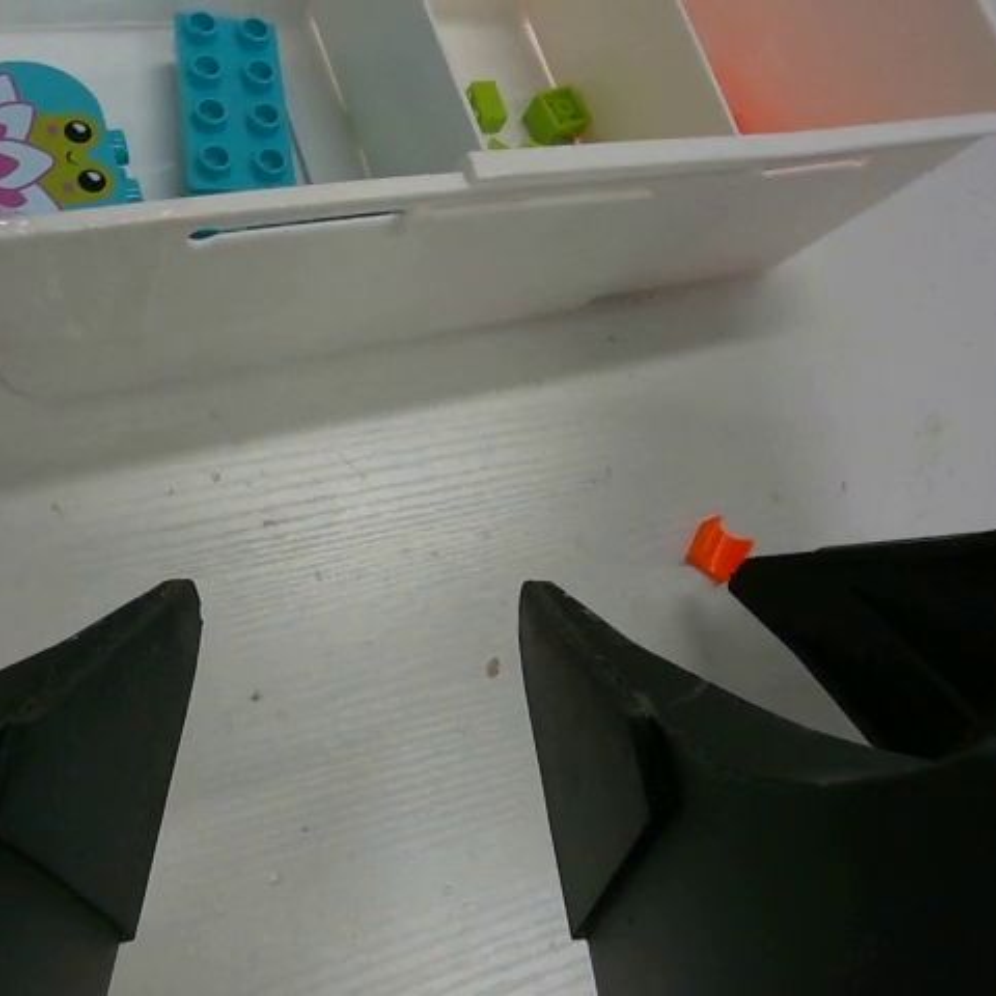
Horizontally, the small orange lego at (716,550) is offset from the gripper to the right.
The camera is separated from the small orange lego at (716,550) by 27.0 centimeters.
